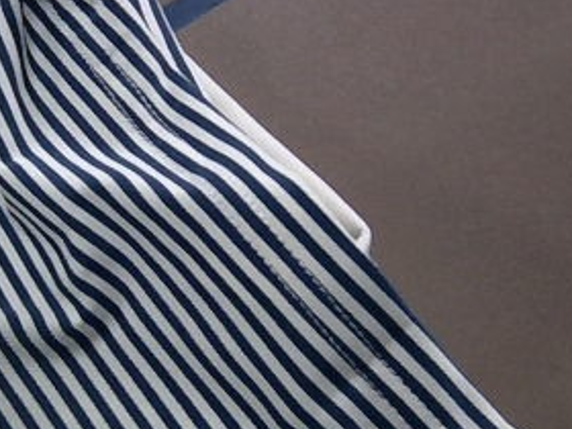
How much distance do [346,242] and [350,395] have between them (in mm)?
39

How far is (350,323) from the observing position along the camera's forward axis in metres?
0.237

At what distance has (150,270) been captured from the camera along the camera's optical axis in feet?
0.833

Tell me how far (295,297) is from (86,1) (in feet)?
0.375

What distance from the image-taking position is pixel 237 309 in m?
0.243

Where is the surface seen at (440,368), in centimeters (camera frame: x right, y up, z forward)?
(3.8, -3.9, 24.1)

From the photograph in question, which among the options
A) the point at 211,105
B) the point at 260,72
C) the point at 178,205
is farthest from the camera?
the point at 260,72

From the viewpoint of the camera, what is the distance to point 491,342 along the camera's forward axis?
26.4 centimetres

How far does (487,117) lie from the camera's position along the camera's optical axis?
28.5 centimetres

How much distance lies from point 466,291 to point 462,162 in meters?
0.038

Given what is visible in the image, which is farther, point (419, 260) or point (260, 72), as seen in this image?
point (260, 72)

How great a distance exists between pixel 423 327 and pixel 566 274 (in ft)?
0.165

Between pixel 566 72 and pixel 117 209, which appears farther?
pixel 566 72

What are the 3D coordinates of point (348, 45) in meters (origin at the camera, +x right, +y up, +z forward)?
(0.018, 0.050, 0.296)

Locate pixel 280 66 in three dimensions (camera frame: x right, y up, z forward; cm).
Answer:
(-0.2, 4.5, 29.7)

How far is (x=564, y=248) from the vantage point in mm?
270

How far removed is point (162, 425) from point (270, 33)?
127 millimetres

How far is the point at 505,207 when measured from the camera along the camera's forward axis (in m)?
0.276

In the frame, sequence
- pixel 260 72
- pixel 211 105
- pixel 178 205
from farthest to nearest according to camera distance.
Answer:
pixel 260 72 > pixel 211 105 > pixel 178 205

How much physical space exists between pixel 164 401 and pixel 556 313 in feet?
0.355

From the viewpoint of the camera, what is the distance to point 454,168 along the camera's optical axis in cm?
28.1

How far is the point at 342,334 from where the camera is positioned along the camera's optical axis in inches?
9.33
